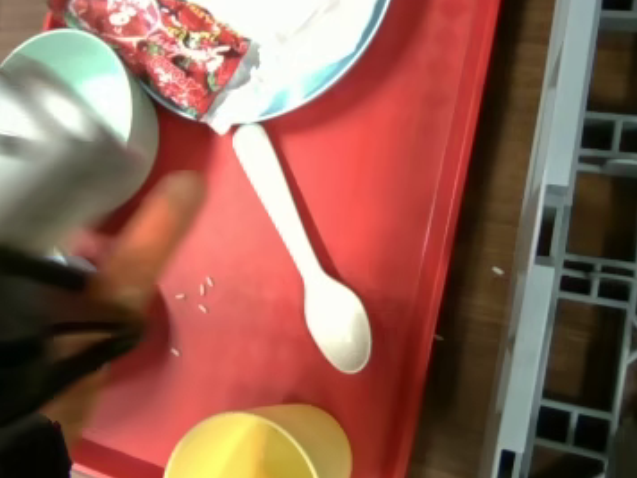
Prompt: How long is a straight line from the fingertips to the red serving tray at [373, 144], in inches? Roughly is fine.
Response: About 10 in

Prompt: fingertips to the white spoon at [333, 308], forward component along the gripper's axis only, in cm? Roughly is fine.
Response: About 20 cm

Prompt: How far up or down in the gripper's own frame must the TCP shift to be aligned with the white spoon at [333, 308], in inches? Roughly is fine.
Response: 4 in down

